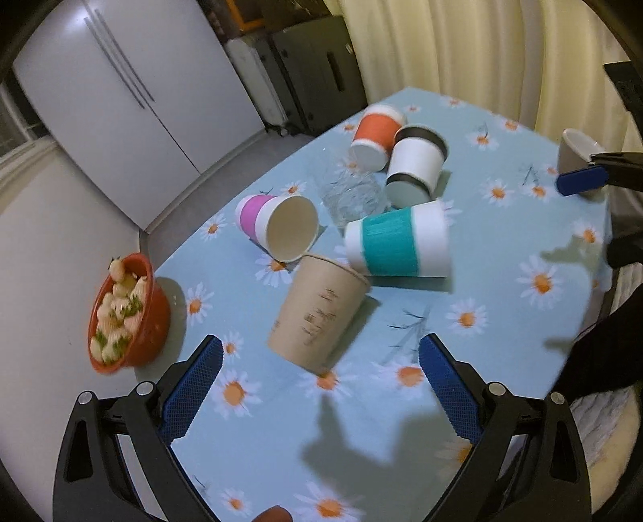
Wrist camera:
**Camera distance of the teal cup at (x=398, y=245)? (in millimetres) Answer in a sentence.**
The teal cup at (x=398, y=245) lies at roughly 199 millimetres from the camera.

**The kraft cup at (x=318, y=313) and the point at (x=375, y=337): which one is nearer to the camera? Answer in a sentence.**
Between the kraft cup at (x=318, y=313) and the point at (x=375, y=337), the one that comes first in depth is the kraft cup at (x=318, y=313).

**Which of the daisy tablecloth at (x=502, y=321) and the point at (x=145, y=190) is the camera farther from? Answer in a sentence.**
Looking at the daisy tablecloth at (x=502, y=321) and the point at (x=145, y=190), the one further back is the point at (x=145, y=190).

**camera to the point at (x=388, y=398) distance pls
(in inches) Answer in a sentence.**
The point at (x=388, y=398) appears at a camera distance of 7.5 inches.

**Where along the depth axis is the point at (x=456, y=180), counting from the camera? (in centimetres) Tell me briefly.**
The depth of the point at (x=456, y=180) is 28.5 centimetres.

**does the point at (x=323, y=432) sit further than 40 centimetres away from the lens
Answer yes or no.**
no

